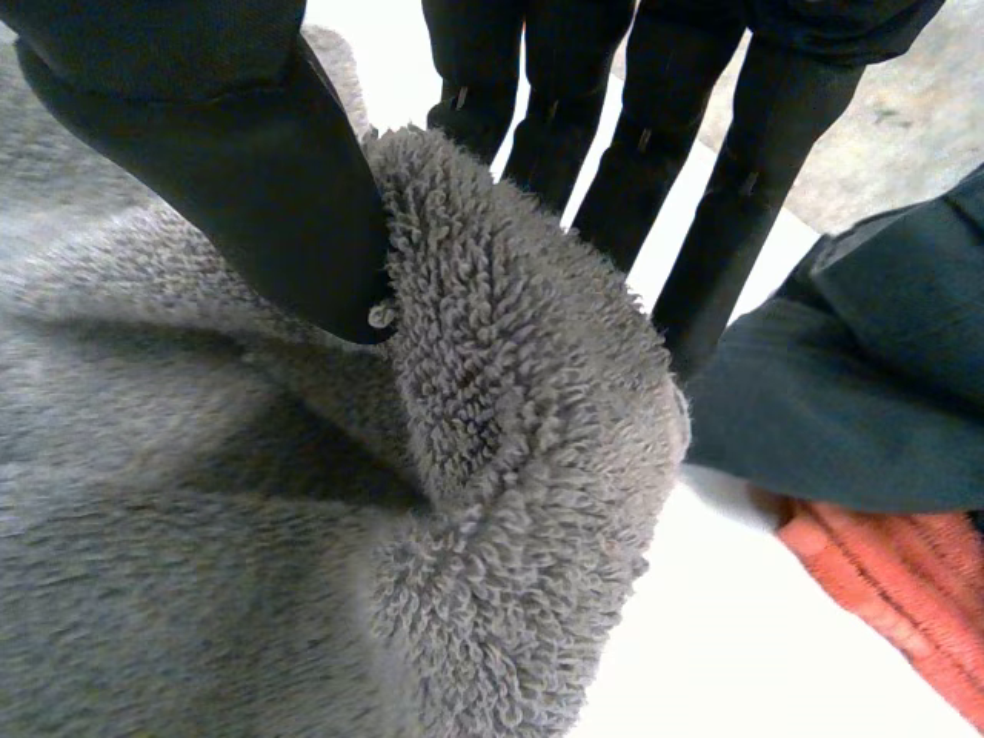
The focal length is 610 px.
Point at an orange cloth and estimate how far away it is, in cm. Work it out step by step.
Location: (907, 592)
Edge pixels: (875, 629), (971, 523)
Apparent size = √((971 − 875)² + (629 − 523)²) = 143 px
Real size ≈ 5.7 cm
Depth = focal length × real size ÷ apparent size = 610 × 5.7 ÷ 143 = 24.3 cm
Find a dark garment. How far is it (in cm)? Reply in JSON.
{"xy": [846, 385], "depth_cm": 23.3}
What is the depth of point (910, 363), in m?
0.222
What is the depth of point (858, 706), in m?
0.224
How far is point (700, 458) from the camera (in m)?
0.236
